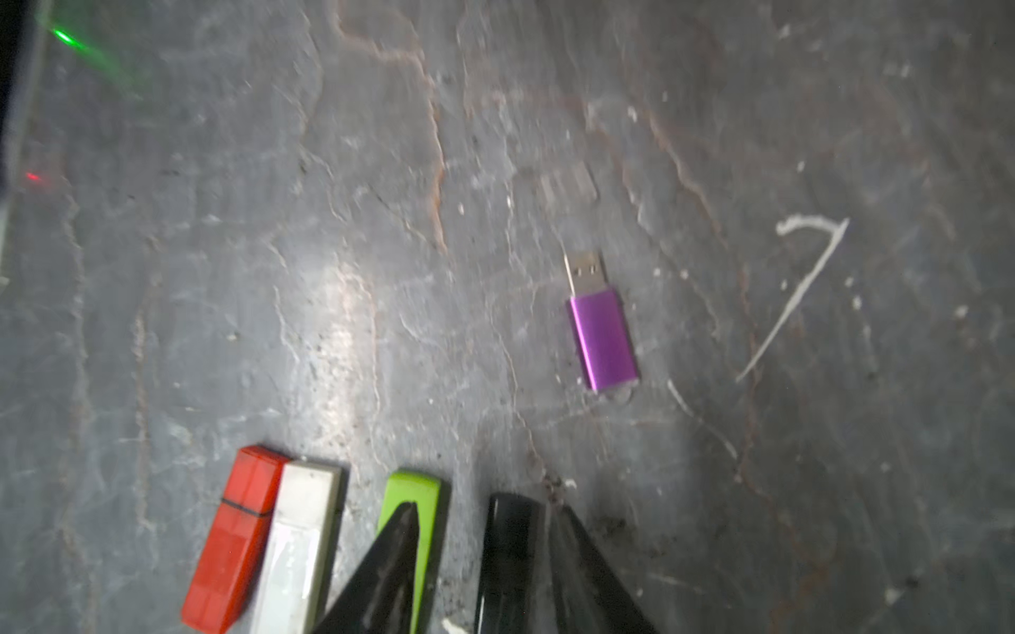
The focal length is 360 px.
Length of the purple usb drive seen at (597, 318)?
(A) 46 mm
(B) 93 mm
(A)

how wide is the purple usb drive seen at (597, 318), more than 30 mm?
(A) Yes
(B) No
(B)

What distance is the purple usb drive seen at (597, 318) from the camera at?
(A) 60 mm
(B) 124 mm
(B)

